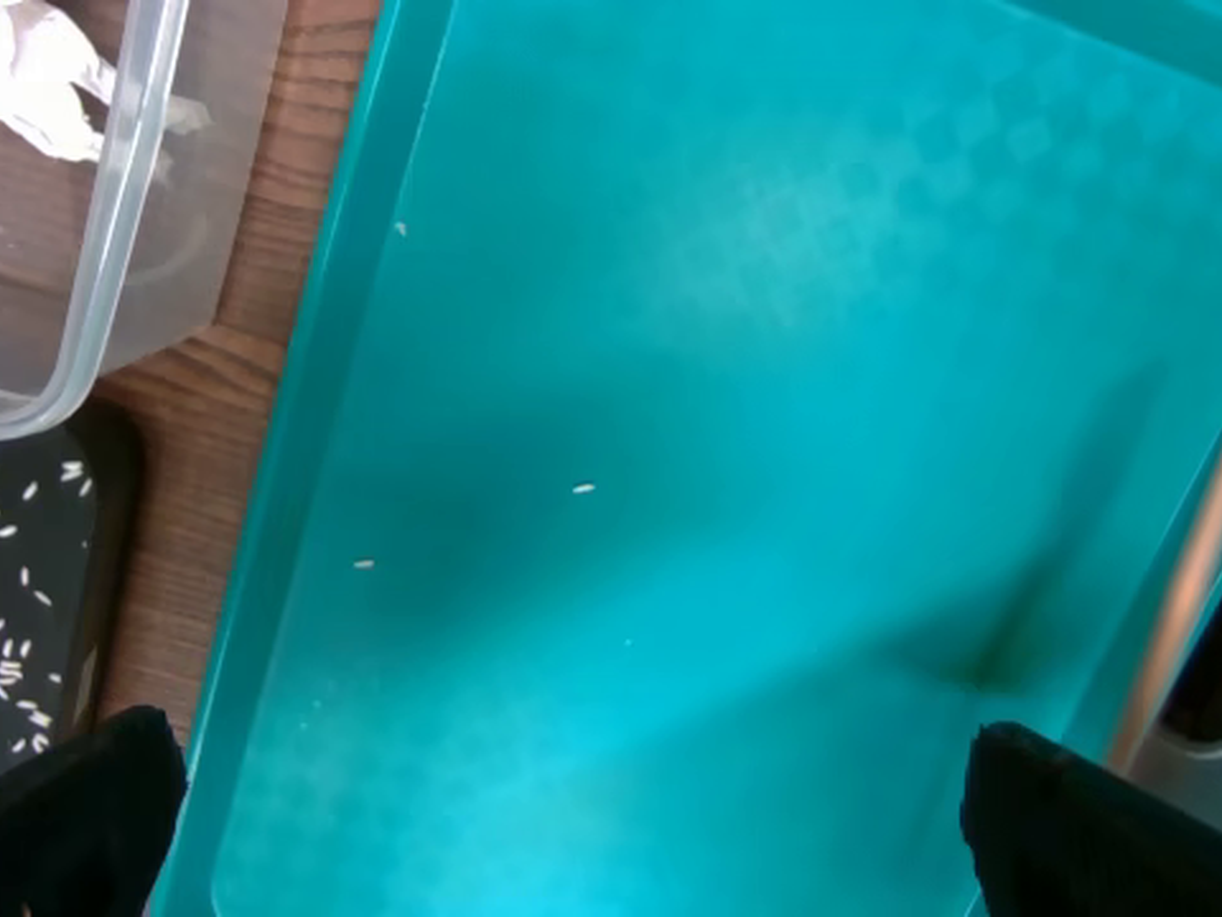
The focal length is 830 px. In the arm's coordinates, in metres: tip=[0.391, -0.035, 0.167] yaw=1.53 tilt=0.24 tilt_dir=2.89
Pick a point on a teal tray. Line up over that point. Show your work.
Teal tray: at (836, 271)
Where the gripper would land: (543, 452)
Error right in the image ≈ 0.089 m
Error up in the image ≈ 0.058 m
Image right, in the arm's axes = (cos(yaw), sin(yaw)) = (cos(1.53), sin(1.53)) = (0.041, 0.999)
Image up, in the arm's axes = (-sin(yaw), cos(yaw)) = (-0.999, 0.041)
Move = error right * image right + error up * image up = 0.089 * (0.041, 0.999) + 0.058 * (-0.999, 0.041) = (-0.054, 0.091) m
Goal = tip + move = (0.391, -0.035) + (-0.054, 0.091) = (0.337, 0.056) m
Distance to move = sqrt((-0.054)^2 + 0.091^2) = 0.106 m
Lined up before the move (within 0.02 m)? 0.106 >= 0.02, so no
